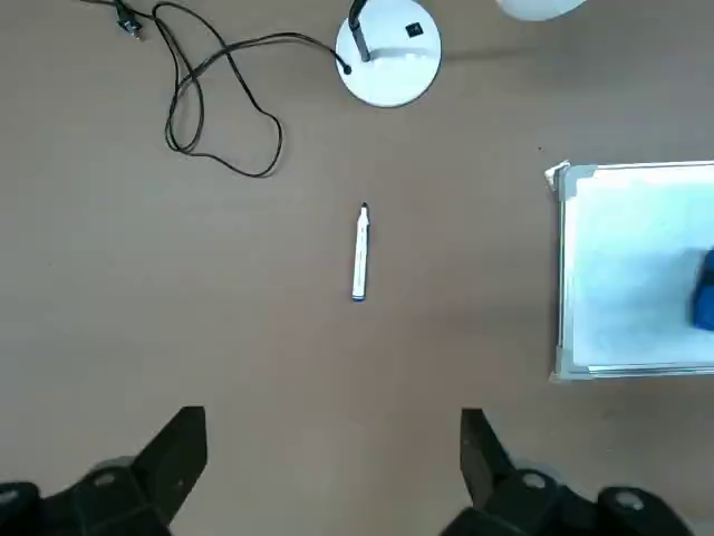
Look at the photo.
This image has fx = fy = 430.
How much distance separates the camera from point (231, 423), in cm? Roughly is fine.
65 cm
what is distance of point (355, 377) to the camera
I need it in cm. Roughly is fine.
63 cm
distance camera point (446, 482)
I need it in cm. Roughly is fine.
64 cm
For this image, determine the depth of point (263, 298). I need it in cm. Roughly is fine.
62 cm
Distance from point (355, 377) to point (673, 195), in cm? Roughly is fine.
50 cm
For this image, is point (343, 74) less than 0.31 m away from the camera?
No
